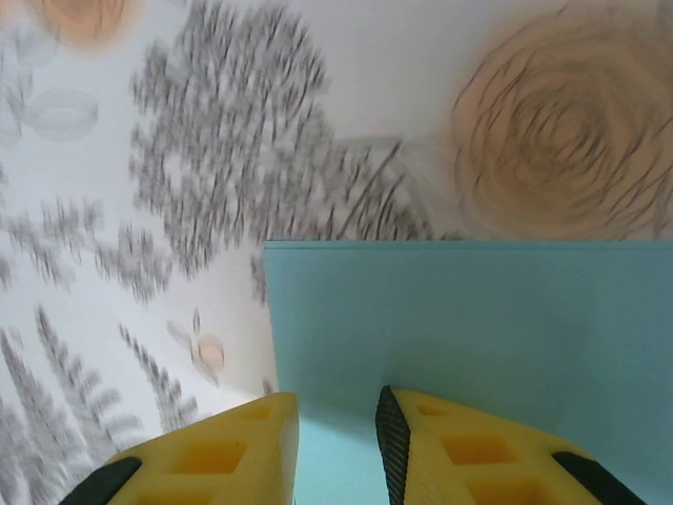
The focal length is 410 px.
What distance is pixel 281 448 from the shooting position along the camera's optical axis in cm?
6.7

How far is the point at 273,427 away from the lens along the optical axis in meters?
0.072

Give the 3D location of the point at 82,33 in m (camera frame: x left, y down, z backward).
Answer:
(0.058, -0.049, -0.091)

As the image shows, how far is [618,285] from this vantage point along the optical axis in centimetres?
7.2

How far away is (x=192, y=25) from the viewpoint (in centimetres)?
8.4

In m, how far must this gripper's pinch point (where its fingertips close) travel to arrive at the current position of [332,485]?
0.024

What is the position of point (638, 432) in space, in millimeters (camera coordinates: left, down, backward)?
(-57, 35, -78)

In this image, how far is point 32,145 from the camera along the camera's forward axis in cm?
10.3

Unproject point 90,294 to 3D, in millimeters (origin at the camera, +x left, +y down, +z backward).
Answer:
(67, 11, -110)

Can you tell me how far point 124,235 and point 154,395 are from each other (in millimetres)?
45

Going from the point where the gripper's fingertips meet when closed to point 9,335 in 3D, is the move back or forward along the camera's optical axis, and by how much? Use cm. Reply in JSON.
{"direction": "forward", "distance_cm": 3.0}

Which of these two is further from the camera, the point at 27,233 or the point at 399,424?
the point at 27,233

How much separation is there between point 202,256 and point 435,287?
0.054 m

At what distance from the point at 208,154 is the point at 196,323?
0.137ft

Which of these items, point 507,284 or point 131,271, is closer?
point 507,284

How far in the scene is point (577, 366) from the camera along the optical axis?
77 mm

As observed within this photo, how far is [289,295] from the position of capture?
3.61 inches

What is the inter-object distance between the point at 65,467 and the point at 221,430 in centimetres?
9.8

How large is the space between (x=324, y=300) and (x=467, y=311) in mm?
30

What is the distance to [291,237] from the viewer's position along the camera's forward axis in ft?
0.291

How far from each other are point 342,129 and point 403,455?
0.062 m

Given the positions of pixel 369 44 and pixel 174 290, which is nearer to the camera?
pixel 369 44

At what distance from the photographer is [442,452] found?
0.063 m

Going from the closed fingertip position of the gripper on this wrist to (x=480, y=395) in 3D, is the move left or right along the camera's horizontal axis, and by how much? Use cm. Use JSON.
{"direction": "right", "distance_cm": 2.8}

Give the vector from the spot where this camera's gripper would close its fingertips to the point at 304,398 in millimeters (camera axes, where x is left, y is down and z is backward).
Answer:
(10, -1, -4)
